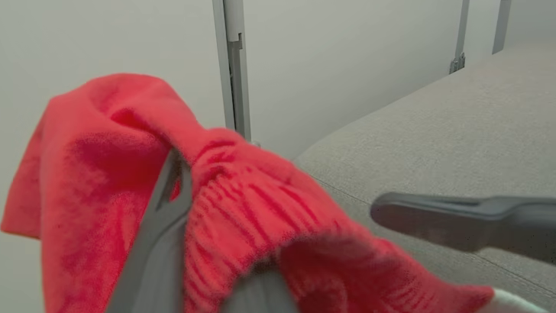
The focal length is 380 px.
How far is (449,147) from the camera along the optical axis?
56.9cm

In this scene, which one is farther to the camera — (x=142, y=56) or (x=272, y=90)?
(x=272, y=90)

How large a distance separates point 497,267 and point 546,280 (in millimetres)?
39

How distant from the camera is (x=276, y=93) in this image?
0.89m

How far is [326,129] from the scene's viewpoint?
1088mm

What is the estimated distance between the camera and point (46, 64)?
19.60 inches

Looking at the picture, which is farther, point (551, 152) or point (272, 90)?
point (272, 90)

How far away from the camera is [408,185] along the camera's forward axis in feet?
1.69

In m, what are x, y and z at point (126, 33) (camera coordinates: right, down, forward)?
(-0.249, -0.205, 0.574)

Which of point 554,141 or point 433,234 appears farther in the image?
point 554,141

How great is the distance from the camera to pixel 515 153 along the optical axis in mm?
544

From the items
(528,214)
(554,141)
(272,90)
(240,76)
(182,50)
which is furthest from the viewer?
(272,90)

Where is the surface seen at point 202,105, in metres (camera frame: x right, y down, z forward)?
(-0.150, -0.103, 0.737)

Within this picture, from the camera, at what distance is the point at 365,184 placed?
1.759 feet

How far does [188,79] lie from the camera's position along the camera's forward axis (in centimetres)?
69.7

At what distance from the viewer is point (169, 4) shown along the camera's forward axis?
615mm

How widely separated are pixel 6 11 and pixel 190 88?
0.34 metres

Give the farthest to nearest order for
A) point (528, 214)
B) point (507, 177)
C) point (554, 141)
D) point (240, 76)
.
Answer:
point (240, 76), point (554, 141), point (507, 177), point (528, 214)

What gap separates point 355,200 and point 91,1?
485 mm

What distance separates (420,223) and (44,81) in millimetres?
569

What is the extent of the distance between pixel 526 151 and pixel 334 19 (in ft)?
1.84

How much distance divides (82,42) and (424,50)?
116.1 cm

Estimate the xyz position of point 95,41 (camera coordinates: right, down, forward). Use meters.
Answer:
(-0.288, -0.183, 0.541)
